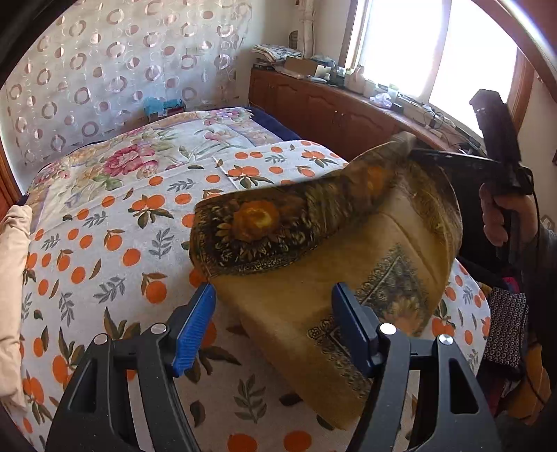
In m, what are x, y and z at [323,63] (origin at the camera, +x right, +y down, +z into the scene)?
(0.420, -1.412, 1.327)

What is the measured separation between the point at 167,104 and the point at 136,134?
720 millimetres

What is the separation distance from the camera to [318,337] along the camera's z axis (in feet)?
0.342

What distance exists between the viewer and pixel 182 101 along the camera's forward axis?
146.3 centimetres

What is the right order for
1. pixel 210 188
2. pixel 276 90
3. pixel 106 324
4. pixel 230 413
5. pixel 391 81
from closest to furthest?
pixel 230 413 < pixel 106 324 < pixel 210 188 < pixel 391 81 < pixel 276 90

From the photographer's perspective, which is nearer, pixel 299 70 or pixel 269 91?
pixel 299 70

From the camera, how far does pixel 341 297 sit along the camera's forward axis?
0.316 ft

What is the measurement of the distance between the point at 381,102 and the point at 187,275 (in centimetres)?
145.9

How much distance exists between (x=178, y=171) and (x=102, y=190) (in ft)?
1.935

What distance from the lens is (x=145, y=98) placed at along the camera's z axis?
1260 millimetres

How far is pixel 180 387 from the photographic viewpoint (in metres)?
0.111

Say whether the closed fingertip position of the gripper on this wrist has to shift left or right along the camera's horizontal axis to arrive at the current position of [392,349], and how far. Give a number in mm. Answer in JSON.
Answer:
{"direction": "right", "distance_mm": 42}

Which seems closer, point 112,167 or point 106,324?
point 106,324

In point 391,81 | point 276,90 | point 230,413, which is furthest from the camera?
point 276,90

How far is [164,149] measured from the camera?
78.9 cm

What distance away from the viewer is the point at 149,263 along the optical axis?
0.172 meters

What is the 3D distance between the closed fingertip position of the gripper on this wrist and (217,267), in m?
0.039

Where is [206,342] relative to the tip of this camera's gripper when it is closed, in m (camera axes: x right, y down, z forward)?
(-0.049, 0.046, 0.007)

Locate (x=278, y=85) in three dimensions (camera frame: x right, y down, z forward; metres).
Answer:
(0.042, -1.243, 1.483)

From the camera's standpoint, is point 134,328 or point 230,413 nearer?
point 230,413

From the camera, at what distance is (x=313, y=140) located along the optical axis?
1.480 meters

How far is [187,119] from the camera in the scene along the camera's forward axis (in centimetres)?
101.3

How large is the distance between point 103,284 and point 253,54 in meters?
2.178

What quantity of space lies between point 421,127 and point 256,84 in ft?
4.849

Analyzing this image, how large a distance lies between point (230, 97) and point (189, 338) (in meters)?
2.123

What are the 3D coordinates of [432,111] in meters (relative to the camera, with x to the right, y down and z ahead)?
(1.078, -0.827, 0.969)

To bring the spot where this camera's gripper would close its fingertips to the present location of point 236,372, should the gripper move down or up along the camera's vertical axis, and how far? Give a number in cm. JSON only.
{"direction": "down", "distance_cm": 6.4}
